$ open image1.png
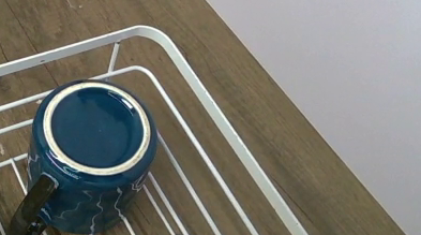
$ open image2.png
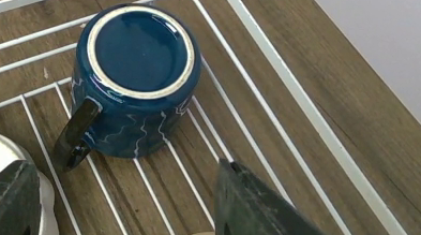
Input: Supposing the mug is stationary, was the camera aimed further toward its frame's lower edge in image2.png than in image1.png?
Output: yes
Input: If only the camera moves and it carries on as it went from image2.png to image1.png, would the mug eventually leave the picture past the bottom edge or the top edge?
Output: the bottom edge
